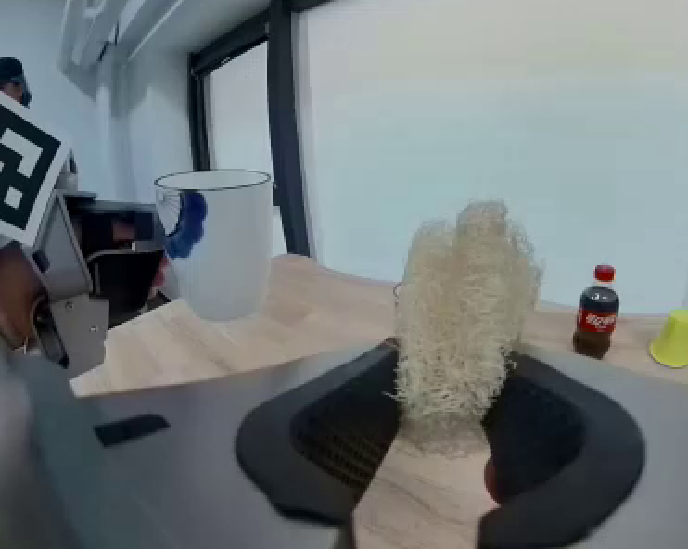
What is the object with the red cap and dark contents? A small bottle of cola
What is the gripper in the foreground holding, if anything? It is holding a pale, fibrous scrubber between its black fingers.
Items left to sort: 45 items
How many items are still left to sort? There are 45 items left to sort.
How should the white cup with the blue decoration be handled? Grip it gently around its sides and keep it upright, so it doesn't slip or crack.
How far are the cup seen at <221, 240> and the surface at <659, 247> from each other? About 1.02m apart.
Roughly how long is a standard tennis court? A standard tennis court is about 23.8 metres long.
